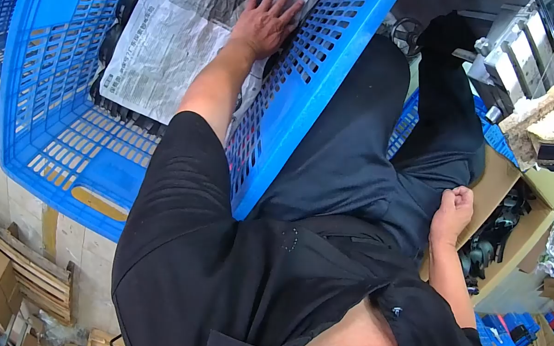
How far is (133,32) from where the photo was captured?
521 millimetres

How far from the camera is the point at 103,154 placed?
0.556m

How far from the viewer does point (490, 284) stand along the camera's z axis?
71.4 cm

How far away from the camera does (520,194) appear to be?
589 millimetres

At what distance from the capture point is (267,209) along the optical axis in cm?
42.1

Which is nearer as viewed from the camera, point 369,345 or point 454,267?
point 369,345

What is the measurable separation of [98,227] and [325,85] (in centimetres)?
44.0

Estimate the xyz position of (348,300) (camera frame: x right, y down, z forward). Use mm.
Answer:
(57, 109, 218)

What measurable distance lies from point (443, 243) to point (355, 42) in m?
0.391

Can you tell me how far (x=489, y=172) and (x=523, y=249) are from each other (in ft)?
1.403

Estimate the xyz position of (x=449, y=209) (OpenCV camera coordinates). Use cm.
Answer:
(31.2, 7.5, 44.9)

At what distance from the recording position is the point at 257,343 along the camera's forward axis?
0.173 meters

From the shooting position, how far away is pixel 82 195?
112.6cm

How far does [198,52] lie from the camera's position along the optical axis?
57.1 centimetres

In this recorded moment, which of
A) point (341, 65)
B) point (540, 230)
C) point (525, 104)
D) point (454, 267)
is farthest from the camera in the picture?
point (540, 230)

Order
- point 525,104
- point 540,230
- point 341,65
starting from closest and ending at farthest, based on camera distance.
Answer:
1. point 525,104
2. point 341,65
3. point 540,230

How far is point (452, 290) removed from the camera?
40.1 cm

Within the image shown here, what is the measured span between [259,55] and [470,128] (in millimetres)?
461

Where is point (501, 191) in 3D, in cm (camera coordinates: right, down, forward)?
(49.3, 5.6, 48.8)

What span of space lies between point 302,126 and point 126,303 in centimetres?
28.1

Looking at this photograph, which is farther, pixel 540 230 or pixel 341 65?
pixel 540 230

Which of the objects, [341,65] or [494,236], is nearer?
[341,65]

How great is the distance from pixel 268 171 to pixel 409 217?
0.275 metres
